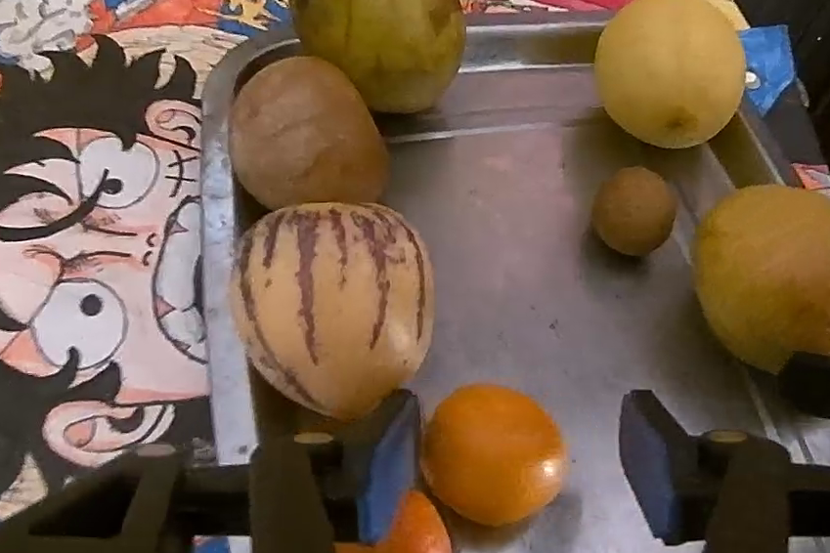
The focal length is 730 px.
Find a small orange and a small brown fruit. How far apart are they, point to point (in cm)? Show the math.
Small orange: at (495, 457), depth ≈ 15.8 cm
Small brown fruit: at (633, 210), depth ≈ 22.2 cm
Gap in the image plane ≈ 7.0 cm
Depth gap = 22.2 − 15.8 = 6.4 cm
Total distance = √(gap in the image plane² + depth gap²) = √(7.0² + 6.4²) = 9.5 cm
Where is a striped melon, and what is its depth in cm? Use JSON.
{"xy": [333, 306], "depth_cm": 15.2}
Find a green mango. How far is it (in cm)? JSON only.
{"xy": [377, 27], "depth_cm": 20.7}
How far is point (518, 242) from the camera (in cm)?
23.1
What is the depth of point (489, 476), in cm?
15.7
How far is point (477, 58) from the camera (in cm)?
27.7
